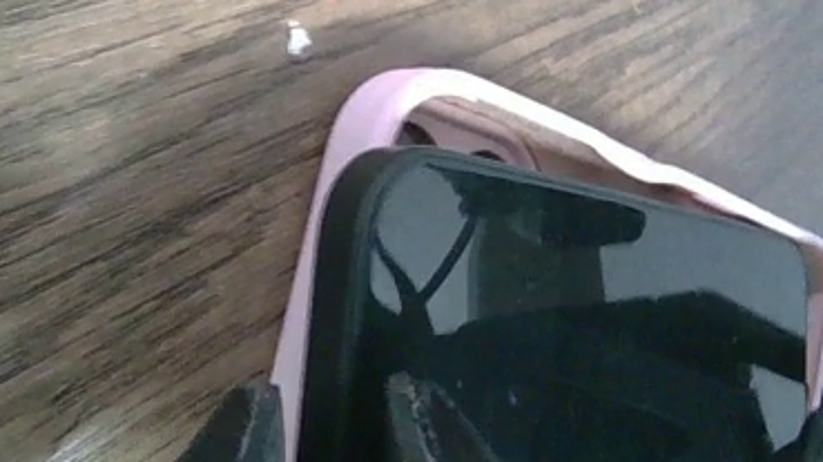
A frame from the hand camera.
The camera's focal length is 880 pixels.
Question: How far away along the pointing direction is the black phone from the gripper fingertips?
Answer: 1.2 inches

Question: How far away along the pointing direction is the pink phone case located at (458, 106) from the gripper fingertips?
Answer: 1.9 inches

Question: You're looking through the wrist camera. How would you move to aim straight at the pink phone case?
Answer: Right: 0.7 inches, then up: 0.7 inches

